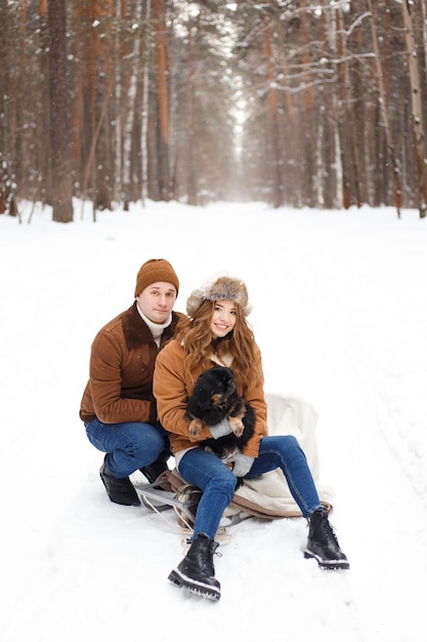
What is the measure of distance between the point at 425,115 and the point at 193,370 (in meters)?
19.7

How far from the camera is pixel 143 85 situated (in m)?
21.7

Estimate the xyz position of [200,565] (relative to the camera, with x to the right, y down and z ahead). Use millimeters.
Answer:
(-67, 1230, 2820)

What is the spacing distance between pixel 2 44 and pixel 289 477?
12.8 metres

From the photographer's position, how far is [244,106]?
3394 centimetres

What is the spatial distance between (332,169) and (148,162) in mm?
9248

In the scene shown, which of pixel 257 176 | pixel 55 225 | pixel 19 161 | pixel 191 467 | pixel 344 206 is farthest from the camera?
pixel 257 176

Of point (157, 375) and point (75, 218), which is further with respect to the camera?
point (75, 218)

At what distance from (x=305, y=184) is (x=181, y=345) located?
28.3 meters

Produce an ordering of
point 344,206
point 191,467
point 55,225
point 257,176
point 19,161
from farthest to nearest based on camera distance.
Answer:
point 257,176
point 344,206
point 19,161
point 55,225
point 191,467

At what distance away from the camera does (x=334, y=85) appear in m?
19.9

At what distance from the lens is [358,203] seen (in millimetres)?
19625

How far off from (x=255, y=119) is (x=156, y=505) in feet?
113

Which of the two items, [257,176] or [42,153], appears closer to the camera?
[42,153]

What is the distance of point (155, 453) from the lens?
357 cm

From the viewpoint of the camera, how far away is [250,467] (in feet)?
11.3

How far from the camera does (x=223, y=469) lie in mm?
3295

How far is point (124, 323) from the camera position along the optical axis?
3.56 metres

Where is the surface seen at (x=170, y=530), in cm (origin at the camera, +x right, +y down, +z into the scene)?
(-26, 128, 342)

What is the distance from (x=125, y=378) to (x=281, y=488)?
121 centimetres

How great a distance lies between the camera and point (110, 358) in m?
3.44

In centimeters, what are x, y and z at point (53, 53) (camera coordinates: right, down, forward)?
(-364, -607, 1274)
